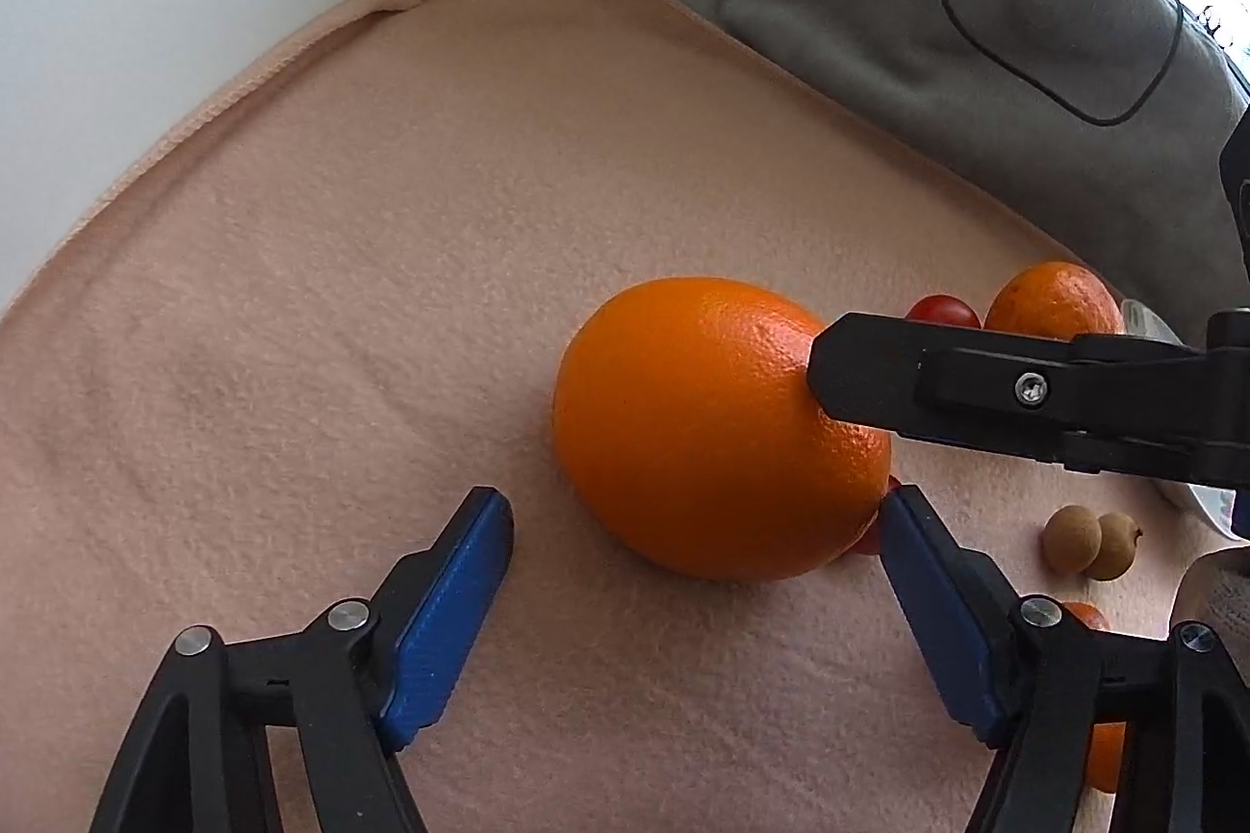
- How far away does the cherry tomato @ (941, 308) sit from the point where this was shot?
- approximately 21.0 centimetres
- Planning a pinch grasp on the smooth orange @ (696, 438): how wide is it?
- approximately 4.8 centimetres
